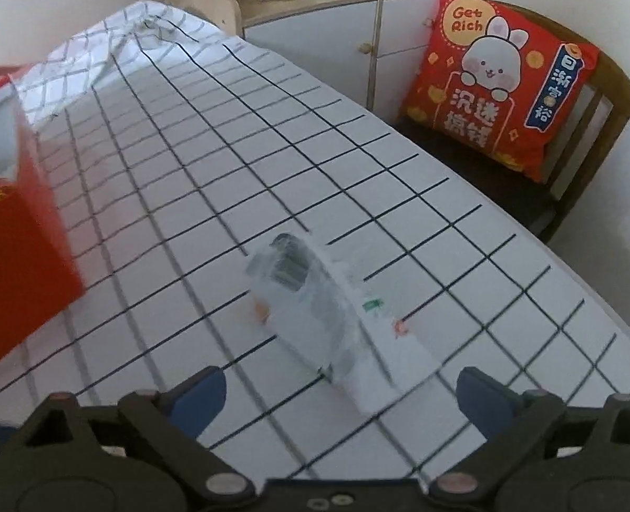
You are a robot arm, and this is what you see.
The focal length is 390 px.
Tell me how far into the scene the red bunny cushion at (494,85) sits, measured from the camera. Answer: 68 cm
